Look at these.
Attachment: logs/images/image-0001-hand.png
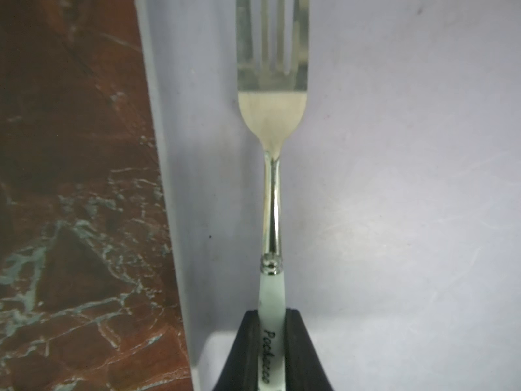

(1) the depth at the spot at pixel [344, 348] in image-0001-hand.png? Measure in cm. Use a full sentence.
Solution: The spot at pixel [344, 348] in image-0001-hand.png is at a depth of 11.1 centimetres.
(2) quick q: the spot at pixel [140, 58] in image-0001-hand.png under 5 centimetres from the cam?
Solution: nope
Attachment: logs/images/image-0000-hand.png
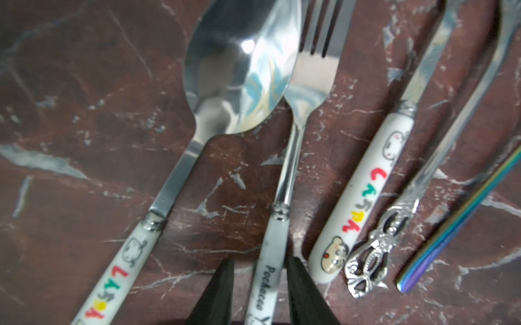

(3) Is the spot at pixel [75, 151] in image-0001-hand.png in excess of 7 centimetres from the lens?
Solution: yep
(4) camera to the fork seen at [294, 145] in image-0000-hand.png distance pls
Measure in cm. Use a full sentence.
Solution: Along the camera's viewing axis, the fork seen at [294, 145] in image-0000-hand.png is 8.2 centimetres out.
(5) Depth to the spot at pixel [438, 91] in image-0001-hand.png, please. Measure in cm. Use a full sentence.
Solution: The estimated depth of the spot at pixel [438, 91] in image-0001-hand.png from the camera is 8.2 centimetres.
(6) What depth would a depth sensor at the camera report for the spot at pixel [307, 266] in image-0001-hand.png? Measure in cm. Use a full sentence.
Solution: The spot at pixel [307, 266] in image-0001-hand.png is at a depth of 10.1 centimetres.
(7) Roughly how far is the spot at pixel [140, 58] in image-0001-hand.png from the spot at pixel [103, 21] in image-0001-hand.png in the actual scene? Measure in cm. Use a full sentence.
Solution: Measured in 3D, the distance from the spot at pixel [140, 58] in image-0001-hand.png to the spot at pixel [103, 21] in image-0001-hand.png is 1.7 centimetres.
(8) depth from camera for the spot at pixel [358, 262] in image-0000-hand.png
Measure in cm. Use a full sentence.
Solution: In camera coordinates, the spot at pixel [358, 262] in image-0000-hand.png has a depth of 10.0 centimetres.
